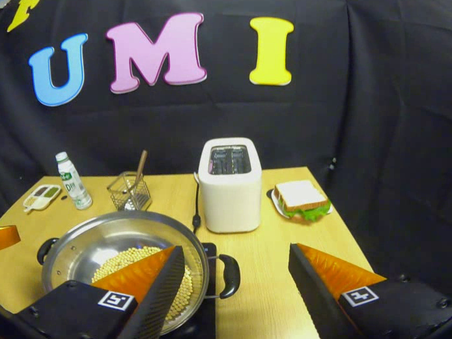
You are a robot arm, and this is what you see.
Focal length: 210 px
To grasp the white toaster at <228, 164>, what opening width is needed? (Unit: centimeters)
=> 11.4 centimeters.
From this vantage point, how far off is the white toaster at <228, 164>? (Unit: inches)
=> 17.3 inches.
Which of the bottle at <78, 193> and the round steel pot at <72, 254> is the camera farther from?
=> The bottle.
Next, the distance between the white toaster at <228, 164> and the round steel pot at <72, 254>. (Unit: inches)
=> 15.1 inches.
